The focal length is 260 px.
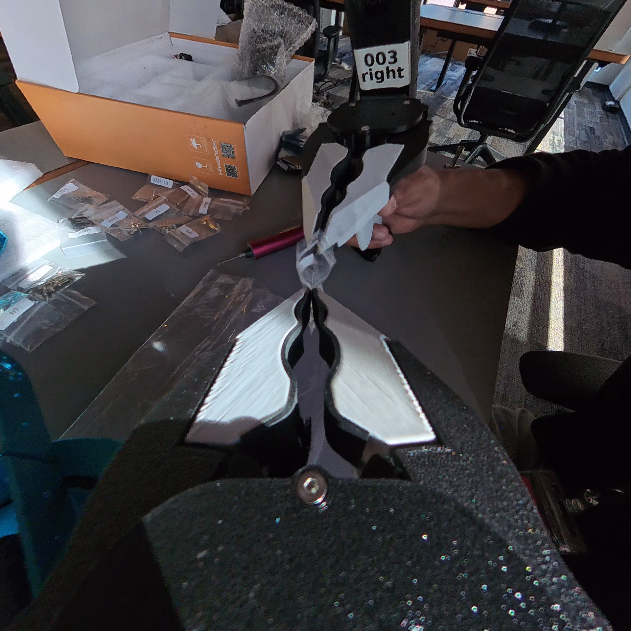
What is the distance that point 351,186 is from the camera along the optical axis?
0.167 m

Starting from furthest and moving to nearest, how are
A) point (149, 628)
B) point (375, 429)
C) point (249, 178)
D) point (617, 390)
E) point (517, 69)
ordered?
point (517, 69)
point (249, 178)
point (617, 390)
point (375, 429)
point (149, 628)

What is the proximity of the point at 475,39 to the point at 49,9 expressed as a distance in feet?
7.172

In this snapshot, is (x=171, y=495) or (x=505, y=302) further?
(x=505, y=302)

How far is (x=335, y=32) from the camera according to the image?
1.733 metres

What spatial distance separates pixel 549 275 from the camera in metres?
1.474

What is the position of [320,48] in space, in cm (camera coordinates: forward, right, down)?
(188.9, 3.9, -190.5)

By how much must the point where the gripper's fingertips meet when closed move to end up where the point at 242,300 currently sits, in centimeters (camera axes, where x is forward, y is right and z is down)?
(11.2, -7.3, -0.1)

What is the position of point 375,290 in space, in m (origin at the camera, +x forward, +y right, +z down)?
(0.288, 0.065, -0.028)

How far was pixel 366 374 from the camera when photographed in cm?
8.2

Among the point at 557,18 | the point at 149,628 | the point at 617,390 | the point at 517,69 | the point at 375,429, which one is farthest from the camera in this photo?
the point at 517,69

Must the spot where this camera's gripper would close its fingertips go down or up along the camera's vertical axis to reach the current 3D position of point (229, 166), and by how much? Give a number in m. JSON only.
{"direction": "up", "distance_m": 0.174}

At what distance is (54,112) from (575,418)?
0.732m

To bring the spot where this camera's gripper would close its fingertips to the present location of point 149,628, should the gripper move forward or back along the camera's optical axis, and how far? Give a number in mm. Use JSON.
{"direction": "back", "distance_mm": 116}

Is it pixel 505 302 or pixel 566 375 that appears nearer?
pixel 505 302

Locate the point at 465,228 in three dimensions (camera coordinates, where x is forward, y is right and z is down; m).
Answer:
(0.367, 0.208, -0.121)

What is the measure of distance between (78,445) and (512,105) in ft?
7.711

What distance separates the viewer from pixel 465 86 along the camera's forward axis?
1.694 metres

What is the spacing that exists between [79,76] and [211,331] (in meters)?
0.438

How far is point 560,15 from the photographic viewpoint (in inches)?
49.10

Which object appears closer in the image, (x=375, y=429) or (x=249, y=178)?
(x=375, y=429)

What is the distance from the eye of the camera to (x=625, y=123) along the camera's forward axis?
317.5 cm

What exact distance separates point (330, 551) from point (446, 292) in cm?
29.7

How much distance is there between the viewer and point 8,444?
3.88 inches

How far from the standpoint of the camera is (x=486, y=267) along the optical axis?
325 mm

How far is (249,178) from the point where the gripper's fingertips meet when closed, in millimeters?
265

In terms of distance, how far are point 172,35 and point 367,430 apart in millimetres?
759
